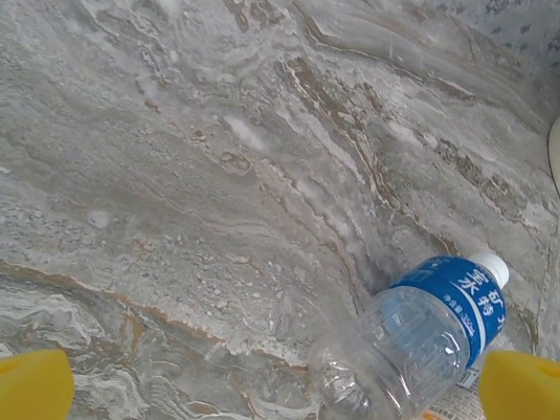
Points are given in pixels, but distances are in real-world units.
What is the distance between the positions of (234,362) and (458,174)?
0.888 ft

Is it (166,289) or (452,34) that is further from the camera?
(452,34)

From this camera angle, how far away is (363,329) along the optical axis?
0.233 metres

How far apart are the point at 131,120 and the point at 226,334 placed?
0.140m

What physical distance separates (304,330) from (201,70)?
0.188 m

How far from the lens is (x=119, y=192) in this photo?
0.754 ft

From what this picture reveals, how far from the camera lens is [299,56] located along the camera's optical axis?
13.30 inches

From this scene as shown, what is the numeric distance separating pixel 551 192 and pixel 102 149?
1.466ft

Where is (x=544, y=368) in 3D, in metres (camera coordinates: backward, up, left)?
(-0.079, -0.031, -0.051)

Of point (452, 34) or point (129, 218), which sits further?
point (452, 34)

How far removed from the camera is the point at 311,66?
1.113 feet

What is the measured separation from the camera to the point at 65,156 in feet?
0.730

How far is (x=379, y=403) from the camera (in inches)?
8.42

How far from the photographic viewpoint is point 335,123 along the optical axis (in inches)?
12.97

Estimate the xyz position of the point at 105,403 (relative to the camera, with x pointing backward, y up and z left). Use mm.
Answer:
(-190, -92, 84)

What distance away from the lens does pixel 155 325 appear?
214 mm

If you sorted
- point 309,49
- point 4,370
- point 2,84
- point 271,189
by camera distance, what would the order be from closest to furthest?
point 4,370 → point 2,84 → point 271,189 → point 309,49

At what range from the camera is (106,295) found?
0.681ft

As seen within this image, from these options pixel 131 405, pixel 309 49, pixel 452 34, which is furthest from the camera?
pixel 452 34

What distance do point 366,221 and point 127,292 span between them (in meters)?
0.177

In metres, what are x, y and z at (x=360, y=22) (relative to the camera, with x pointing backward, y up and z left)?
(-0.393, 0.177, -0.076)

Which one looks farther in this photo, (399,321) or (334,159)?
(334,159)

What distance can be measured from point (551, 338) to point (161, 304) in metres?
0.338
